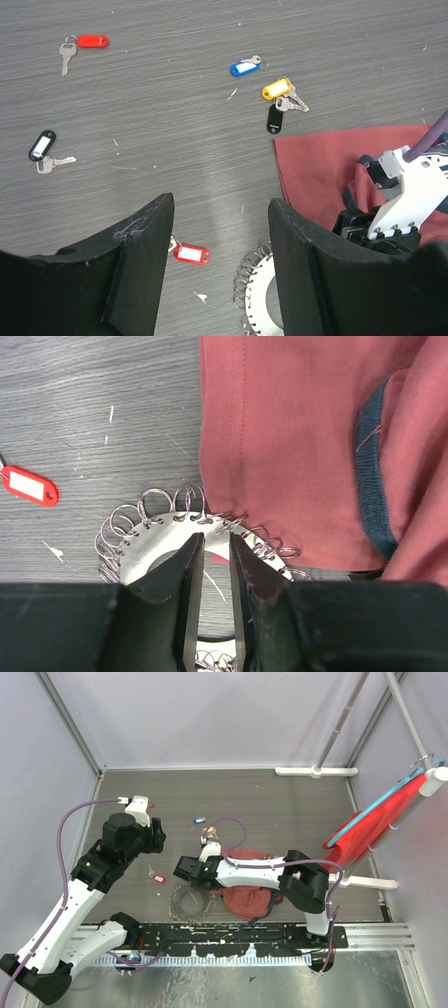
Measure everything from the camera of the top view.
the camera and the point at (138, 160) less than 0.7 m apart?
yes
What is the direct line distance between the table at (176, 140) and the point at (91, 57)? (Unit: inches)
7.3 in or so.
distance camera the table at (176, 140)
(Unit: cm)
Looks like 39.8 cm.
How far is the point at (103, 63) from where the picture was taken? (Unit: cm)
Around 41.3 cm.
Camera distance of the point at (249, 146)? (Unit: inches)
That's 15.9 in.
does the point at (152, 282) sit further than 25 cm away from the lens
no
